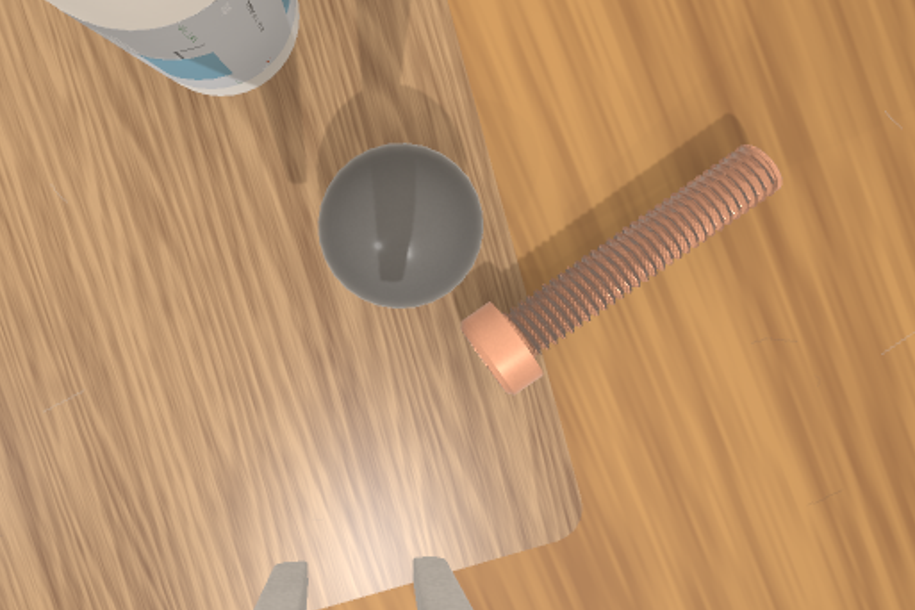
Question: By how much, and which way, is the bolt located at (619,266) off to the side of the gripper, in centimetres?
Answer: 7.1 cm to the right

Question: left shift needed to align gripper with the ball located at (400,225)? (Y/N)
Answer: N

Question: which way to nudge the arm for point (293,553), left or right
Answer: Left

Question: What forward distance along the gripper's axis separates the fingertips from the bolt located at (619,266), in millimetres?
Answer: 84 mm

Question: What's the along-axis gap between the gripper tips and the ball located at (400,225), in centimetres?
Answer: 5.9 cm

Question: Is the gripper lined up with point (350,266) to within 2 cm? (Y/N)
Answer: N

